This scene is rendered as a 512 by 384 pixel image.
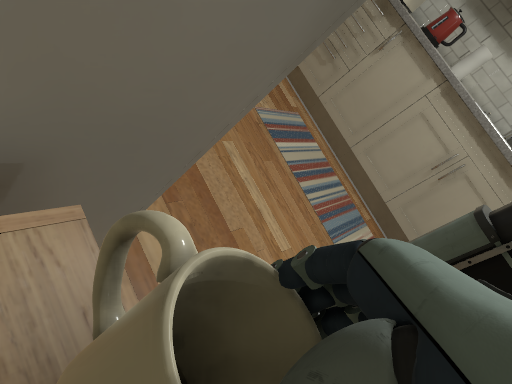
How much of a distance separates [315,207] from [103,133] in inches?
68.20

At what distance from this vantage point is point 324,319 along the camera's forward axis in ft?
0.54

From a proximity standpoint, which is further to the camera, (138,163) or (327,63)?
(327,63)

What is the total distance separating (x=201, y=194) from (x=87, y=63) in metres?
1.16

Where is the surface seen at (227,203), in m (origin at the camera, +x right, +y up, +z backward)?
(-0.121, -0.049, -1.538)

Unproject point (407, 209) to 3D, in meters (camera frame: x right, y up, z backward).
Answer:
(0.997, -0.115, -2.390)

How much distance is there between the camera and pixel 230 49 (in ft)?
1.27

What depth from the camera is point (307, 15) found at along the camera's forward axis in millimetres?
399

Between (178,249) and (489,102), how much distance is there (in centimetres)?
298.9

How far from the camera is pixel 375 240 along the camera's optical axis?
0.375 ft

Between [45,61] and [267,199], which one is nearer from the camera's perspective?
[45,61]

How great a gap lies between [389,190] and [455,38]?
3.589 ft

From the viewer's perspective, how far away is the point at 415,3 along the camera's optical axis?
8.214 ft

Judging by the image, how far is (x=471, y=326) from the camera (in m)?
0.06

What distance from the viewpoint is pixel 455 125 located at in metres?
2.17

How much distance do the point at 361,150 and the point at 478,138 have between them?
69.3 cm

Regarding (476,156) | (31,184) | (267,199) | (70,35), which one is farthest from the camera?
(476,156)

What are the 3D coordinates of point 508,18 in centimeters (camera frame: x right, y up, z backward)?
(168.8, 116.0, -242.9)

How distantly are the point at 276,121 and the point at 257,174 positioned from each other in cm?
60.9

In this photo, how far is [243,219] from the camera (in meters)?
1.56

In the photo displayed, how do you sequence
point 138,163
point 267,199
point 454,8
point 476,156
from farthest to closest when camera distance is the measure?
point 454,8
point 476,156
point 267,199
point 138,163

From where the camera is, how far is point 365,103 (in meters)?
2.47

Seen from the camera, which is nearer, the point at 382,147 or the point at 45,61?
the point at 45,61
